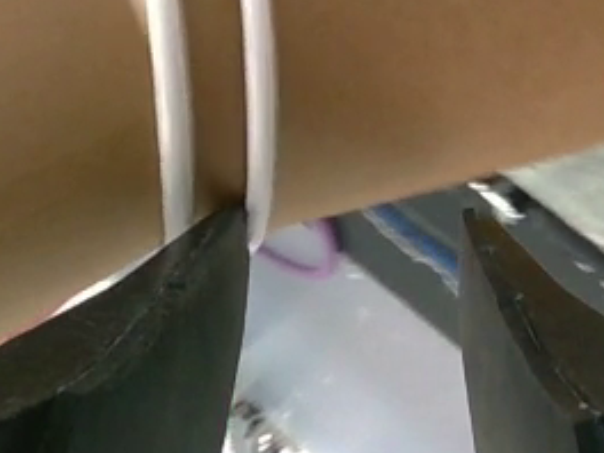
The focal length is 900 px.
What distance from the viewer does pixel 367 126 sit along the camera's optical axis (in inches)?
5.68

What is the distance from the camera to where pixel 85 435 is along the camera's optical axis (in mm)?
77

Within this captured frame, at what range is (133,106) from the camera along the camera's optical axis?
131mm

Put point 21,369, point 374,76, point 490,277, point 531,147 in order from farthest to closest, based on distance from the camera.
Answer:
point 531,147 → point 374,76 → point 490,277 → point 21,369

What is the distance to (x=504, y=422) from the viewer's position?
0.320 feet

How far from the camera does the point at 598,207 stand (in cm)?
27.7

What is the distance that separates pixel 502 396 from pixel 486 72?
0.219 ft

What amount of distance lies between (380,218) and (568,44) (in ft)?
0.747

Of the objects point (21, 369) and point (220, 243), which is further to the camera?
point (220, 243)

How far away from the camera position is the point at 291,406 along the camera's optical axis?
0.716 m

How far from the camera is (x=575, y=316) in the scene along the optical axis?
0.322 ft

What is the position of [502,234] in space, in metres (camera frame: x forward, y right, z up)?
(0.132, 0.030, -0.001)

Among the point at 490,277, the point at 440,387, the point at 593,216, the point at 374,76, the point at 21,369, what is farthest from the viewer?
the point at 440,387

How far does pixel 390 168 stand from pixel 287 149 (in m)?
0.022

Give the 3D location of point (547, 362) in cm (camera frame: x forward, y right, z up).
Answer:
(8.6, 2.3, -1.3)

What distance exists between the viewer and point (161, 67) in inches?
4.93

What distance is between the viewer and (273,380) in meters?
0.695

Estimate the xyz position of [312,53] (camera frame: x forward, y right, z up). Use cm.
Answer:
(13.5, 0.2, 2.6)

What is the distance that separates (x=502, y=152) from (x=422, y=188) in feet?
0.054

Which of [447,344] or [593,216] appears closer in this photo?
[593,216]

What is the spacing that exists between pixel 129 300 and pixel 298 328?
1.521 feet

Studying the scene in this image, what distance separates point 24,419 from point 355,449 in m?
0.615

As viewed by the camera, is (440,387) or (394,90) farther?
(440,387)
